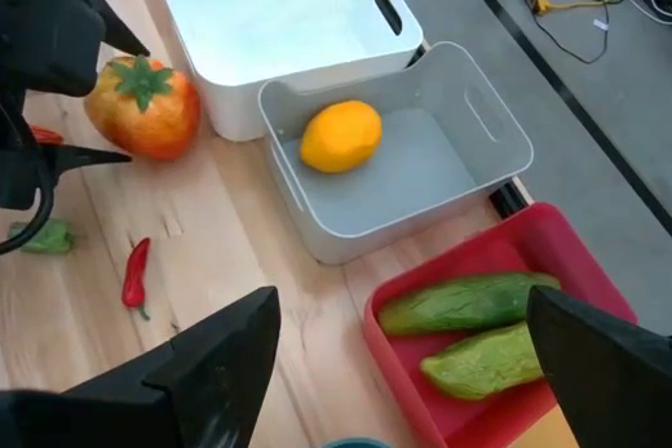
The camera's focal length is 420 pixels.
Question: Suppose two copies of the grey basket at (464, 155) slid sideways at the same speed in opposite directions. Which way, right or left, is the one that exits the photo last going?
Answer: left

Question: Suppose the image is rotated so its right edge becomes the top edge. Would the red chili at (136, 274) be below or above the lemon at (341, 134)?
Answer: below

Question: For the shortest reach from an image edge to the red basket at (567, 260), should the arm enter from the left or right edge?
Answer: right

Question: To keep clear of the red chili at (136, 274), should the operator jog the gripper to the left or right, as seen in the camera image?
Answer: right

